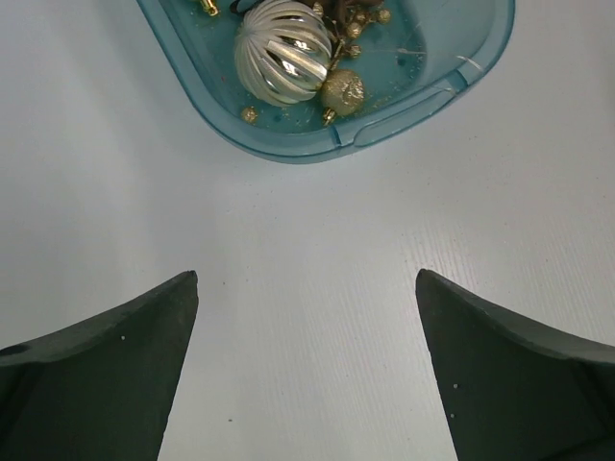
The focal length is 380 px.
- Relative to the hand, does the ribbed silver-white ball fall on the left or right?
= left
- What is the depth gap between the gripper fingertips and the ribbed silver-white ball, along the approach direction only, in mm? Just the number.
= 190
